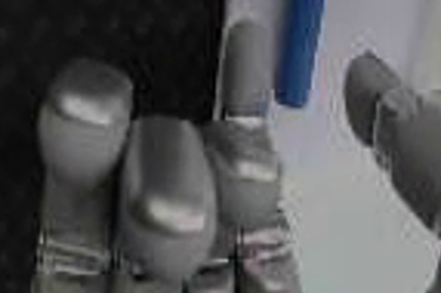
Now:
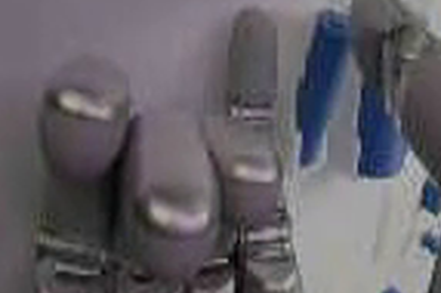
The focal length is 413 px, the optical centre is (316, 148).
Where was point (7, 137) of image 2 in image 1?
out of view
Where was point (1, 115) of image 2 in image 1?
out of view
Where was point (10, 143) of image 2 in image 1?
out of view
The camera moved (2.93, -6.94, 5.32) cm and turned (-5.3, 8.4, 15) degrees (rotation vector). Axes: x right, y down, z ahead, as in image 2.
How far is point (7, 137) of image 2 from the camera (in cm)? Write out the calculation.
In image 1: out of view, so can't triangulate
Depth: about 8.6 cm
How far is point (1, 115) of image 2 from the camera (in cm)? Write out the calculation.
In image 1: out of view, so can't triangulate
Depth: about 8.3 cm
